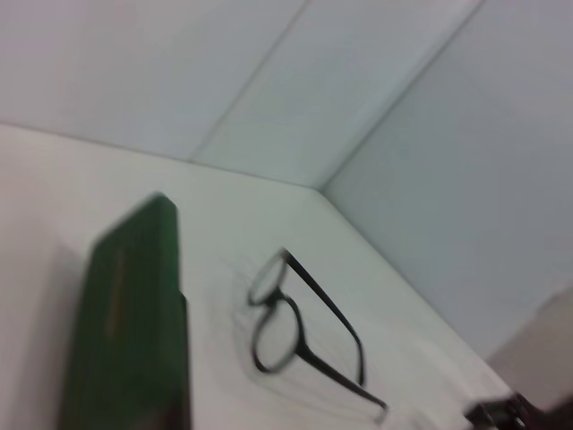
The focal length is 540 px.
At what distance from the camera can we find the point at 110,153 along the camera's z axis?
1.777 feet

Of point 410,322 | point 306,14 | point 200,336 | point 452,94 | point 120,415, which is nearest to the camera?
point 120,415

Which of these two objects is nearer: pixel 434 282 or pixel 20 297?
pixel 20 297

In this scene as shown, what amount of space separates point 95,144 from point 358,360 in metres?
0.341

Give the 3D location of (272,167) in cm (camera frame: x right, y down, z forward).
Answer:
(-1.2, -7.5, 81.8)

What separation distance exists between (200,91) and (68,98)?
14.8 centimetres

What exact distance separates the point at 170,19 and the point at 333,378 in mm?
330

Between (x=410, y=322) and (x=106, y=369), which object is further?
(x=410, y=322)

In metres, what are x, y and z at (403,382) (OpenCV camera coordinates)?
(0.133, 0.180, 0.596)

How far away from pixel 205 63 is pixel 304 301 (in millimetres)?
268

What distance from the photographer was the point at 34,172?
43.1cm

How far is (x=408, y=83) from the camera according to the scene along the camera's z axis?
3.001 ft

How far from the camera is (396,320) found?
737mm

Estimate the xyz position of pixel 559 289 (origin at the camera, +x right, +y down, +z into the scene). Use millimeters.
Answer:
(418, 108, 827)

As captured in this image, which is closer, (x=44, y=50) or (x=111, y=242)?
(x=111, y=242)

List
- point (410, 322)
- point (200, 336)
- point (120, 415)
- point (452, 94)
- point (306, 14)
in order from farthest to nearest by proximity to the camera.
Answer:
point (452, 94), point (410, 322), point (306, 14), point (200, 336), point (120, 415)

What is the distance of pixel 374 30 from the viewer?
0.716 meters

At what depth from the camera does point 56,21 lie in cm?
40.8

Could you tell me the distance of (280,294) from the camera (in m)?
0.445

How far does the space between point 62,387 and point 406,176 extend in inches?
28.84

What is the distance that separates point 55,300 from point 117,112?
0.771 ft

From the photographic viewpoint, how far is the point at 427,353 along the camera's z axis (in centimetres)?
72.1

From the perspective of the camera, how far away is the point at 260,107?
2.216 ft
